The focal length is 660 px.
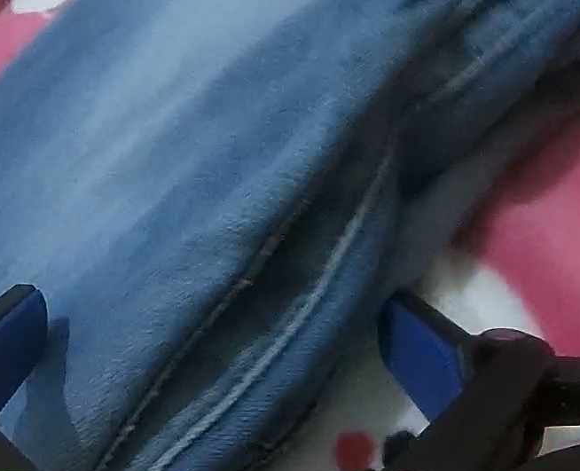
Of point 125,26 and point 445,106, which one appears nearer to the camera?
point 445,106

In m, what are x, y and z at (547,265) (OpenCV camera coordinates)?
(0.066, 0.009, 0.163)

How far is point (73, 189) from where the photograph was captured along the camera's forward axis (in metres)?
0.20

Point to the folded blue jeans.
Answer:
[209, 128]

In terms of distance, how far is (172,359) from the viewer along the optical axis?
13.1 centimetres

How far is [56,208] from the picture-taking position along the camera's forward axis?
7.73 inches

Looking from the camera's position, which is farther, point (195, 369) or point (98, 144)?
point (98, 144)

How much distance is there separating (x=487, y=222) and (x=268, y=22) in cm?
9.5

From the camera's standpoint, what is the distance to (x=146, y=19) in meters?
0.25

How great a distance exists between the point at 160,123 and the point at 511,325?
0.12 meters

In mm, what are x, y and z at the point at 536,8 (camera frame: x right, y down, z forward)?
(65, -56, 158)

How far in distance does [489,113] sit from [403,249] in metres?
0.04

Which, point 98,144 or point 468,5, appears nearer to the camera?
point 468,5

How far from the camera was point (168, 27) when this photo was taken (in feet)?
0.78

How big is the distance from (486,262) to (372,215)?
0.04 meters

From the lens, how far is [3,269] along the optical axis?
19.2cm

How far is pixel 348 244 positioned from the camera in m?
0.14

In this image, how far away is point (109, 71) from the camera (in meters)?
0.24
